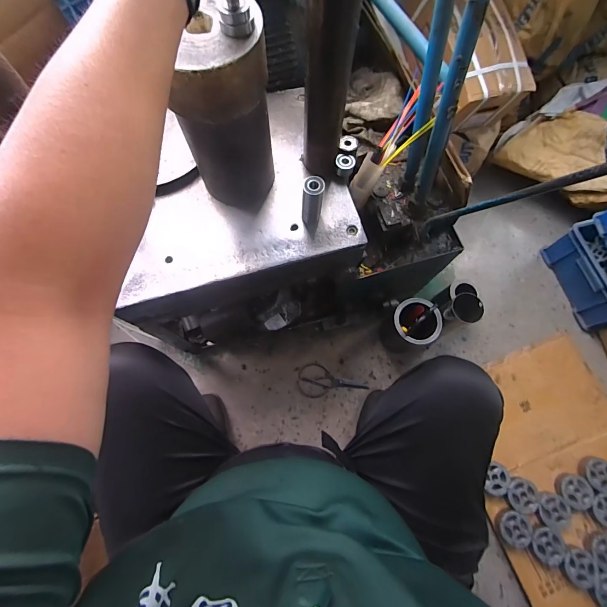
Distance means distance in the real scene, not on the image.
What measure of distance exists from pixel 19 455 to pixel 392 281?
0.84 metres

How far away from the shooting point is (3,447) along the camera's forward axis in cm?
16.5

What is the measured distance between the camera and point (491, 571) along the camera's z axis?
829 mm

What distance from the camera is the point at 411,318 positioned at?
33.81 inches

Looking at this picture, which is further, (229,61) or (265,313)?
(265,313)

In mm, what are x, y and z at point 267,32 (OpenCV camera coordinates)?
(-74, -555, 665)

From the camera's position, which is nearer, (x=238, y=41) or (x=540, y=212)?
(x=238, y=41)

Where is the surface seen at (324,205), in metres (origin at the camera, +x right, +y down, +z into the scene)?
(0.039, -0.183, 0.605)

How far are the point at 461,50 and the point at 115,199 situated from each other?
1.541 feet

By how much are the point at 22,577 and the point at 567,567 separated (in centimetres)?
112.6

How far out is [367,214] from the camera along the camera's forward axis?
2.324ft

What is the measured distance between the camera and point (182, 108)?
0.40m

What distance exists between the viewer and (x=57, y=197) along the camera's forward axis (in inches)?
7.31

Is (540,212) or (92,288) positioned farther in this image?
(540,212)

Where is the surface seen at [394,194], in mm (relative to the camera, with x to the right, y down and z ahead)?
(197, -238, 706)

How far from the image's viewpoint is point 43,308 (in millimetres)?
189

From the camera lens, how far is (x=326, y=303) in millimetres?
953

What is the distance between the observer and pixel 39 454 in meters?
0.17

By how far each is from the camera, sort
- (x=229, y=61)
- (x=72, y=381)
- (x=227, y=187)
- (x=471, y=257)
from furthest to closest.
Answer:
1. (x=471, y=257)
2. (x=227, y=187)
3. (x=229, y=61)
4. (x=72, y=381)

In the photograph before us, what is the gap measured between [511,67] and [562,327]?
757 mm

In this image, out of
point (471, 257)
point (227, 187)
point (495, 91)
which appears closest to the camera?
point (227, 187)

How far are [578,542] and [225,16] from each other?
129.4cm

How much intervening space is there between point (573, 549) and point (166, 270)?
1.16 metres
